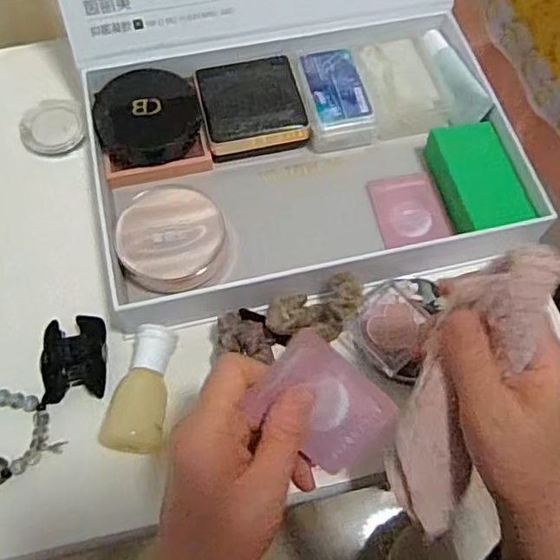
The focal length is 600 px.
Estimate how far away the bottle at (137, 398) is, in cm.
36.1
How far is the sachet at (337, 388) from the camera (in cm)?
29.1
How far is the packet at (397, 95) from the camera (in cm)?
46.1
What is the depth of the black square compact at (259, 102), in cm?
45.0
